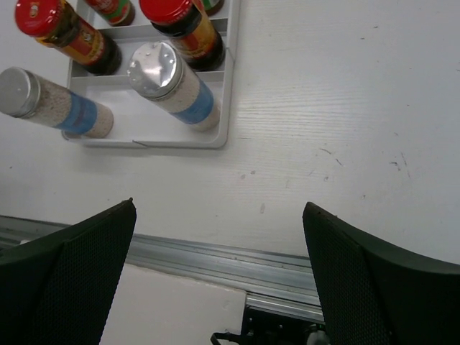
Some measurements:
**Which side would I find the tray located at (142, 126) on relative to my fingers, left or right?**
left

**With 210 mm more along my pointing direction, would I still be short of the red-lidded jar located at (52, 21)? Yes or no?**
yes

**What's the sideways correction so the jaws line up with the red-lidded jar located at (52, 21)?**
left by 217 mm

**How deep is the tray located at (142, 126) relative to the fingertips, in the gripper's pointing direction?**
264 mm

